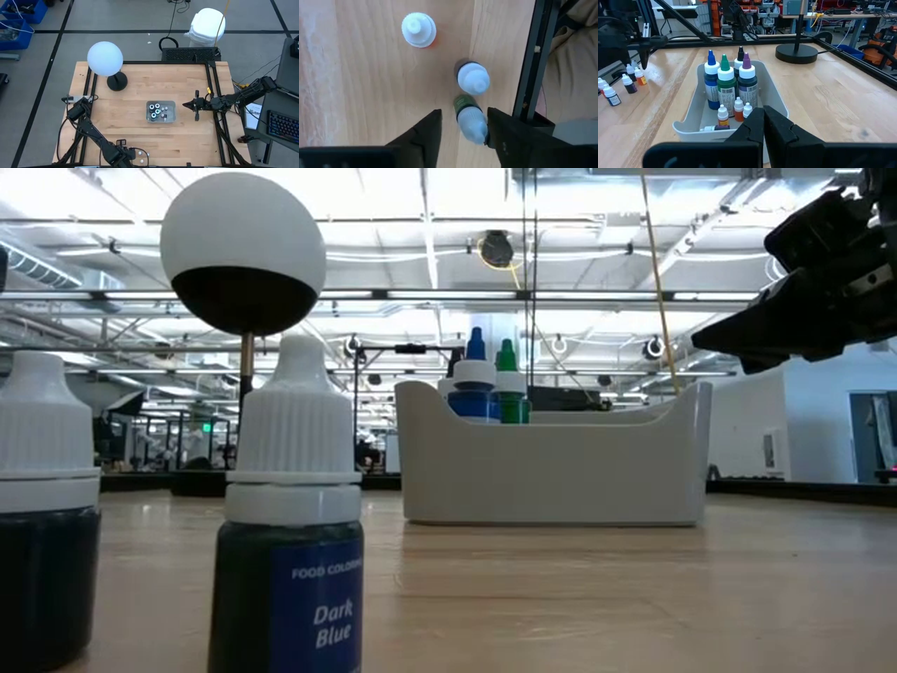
[request] Roughly how far is the surface at (423, 121) from the surface at (372, 91) in the actual scene in inches? No need to be exact.
[reply] 2
[request] How far apart, point to point, are the surface at (414, 89) and the surface at (413, 10) in inches? No need to be exact.
[reply] 2
[request] Which has more distance from the camera: the surface at (341, 33) or the surface at (562, 43)?
[reply] surface at (562, 43)
[request] Tell me the distance from the viewpoint to the surface at (414, 89). Report lengths in inches. No need to be exact.
[reply] 5
[request] How far does the camera sit from the surface at (372, 91) in inches? No need to be exact.
[reply] 4
[request] At what distance from the camera does the surface at (413, 10) appear in inches? No need to be exact.
[reply] 4
[request] The surface at (386, 79): more than 2.3 inches from the lens or not?
[reply] Yes
